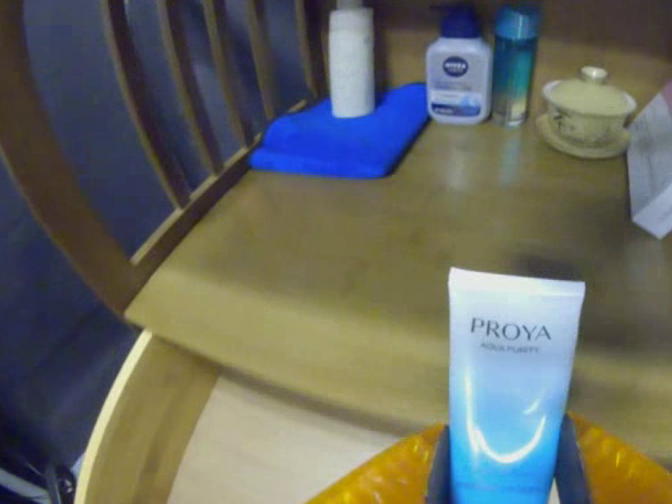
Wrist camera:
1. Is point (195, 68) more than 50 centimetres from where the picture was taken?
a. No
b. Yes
a
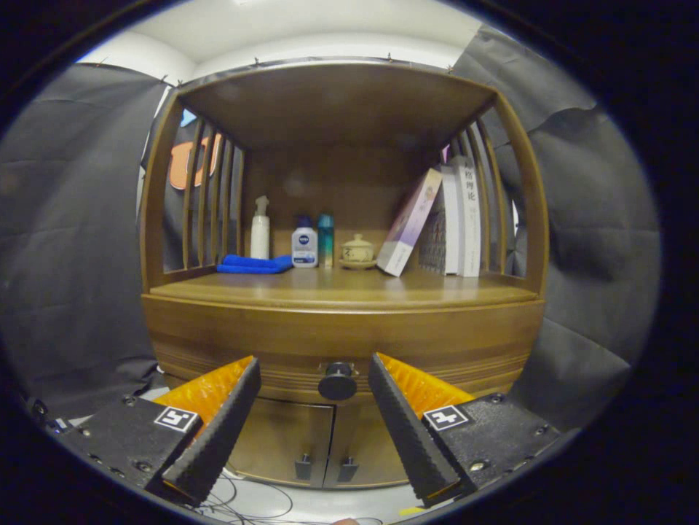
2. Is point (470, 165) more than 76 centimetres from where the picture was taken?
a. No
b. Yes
a
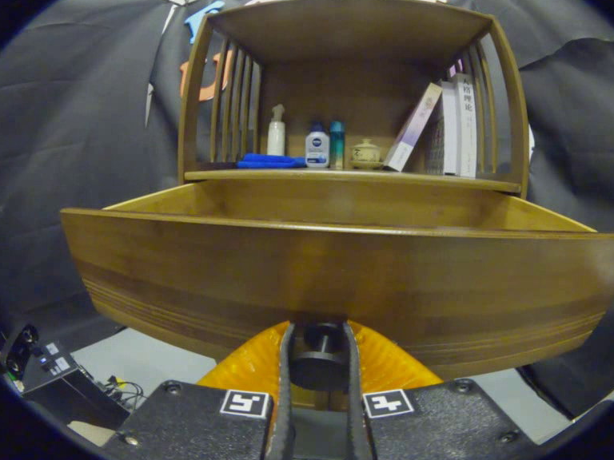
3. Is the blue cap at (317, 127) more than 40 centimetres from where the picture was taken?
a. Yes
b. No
a
